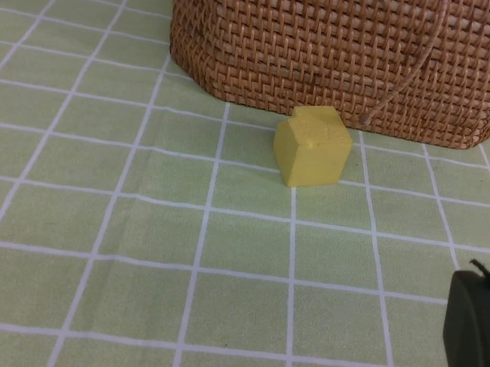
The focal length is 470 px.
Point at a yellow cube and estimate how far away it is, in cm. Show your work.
Pixel: (312, 139)
Endpoints: (312, 106), (312, 185)
Apparent span = 185 − 106 = 79 px
True span ≈ 4.6 cm
Depth = focal length × true span ÷ apparent span = 470 × 4.6 ÷ 79 = 27.4 cm
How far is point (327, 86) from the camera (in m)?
0.305
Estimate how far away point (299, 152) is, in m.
0.256
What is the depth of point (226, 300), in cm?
21.1
